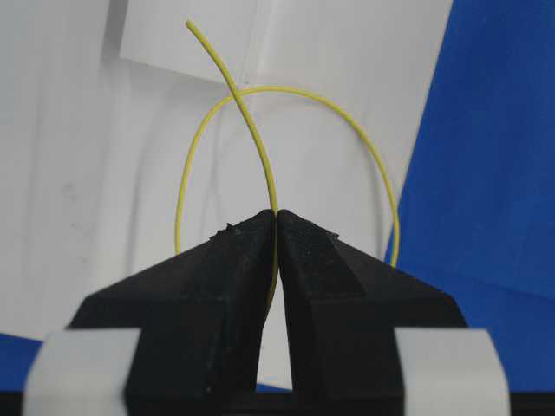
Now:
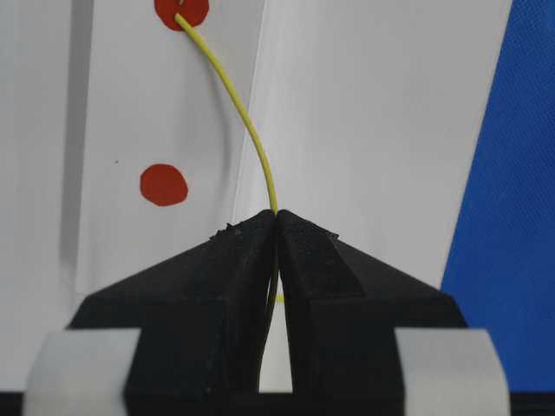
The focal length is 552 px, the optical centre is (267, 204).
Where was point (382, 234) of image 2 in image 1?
[373, 52]
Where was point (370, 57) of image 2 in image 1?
out of view
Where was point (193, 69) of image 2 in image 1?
out of view
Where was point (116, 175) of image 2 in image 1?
out of view
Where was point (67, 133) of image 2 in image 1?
out of view
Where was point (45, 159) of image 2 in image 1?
out of view
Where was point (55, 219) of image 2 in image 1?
[104, 13]
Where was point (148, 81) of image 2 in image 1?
out of view
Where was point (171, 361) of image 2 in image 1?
on the gripper
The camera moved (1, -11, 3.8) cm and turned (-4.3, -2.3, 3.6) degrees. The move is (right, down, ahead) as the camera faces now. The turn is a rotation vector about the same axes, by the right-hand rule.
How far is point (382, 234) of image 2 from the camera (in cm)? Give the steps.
In image 1: (373, 52)
Lens distortion: small
Without the rotation = (373, 52) rotated by (4.3, 2.3, -3.6) degrees = (388, -2)
Parallax in y = -2 - 234 = -236 px
Pixels from centre = -2 - 204 = -206 px
Depth = (focal length × move down - pixels from centre × move ahead) / parallax = (552 × (-11) - (-206) × 3.8) / (-236) = (-6072 - (-782.8)) / (-236) = -5289.2 / (-236) = 22.4 cm
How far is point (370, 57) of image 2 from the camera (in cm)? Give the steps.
In image 1: out of view, so can't triangulate
Estimated depth ≈ 20.5 cm
